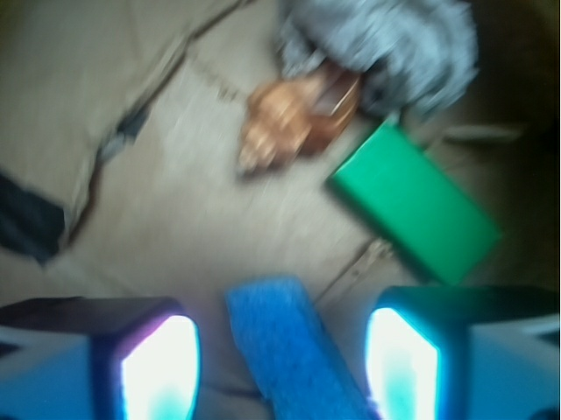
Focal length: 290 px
A string stretched from the spot at 110,249 to the spot at 237,320 would measure 5.8 cm.
The estimated depth of the spot at 237,320 from the camera is 10.1 cm.
The depth of the spot at 369,107 is 11.1 cm.
From the lens, the spot at 388,110 is about 10.5 cm away.
The spot at 163,108 appears at a camera distance of 11.7 cm.
Measured from the camera, the spot at 110,249 is 11.4 cm away.
The spot at 384,214 appears at a camera distance of 10.4 cm.
